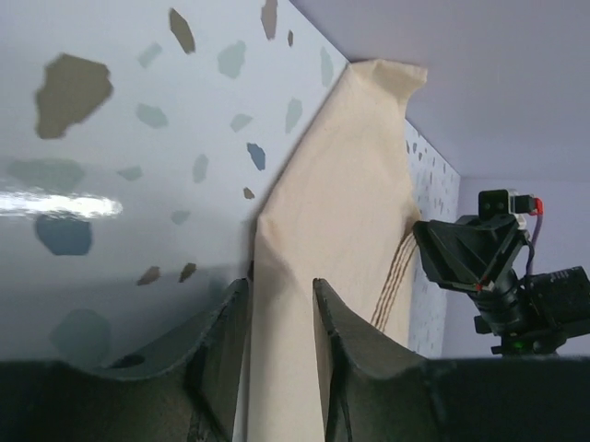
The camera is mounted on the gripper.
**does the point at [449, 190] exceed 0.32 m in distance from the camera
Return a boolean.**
true

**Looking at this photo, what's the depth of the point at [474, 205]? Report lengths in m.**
0.799

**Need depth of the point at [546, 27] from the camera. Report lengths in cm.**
18.6

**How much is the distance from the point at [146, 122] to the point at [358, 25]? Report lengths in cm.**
14.0

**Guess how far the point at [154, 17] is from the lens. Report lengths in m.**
0.110

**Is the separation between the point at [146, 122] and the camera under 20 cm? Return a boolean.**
true

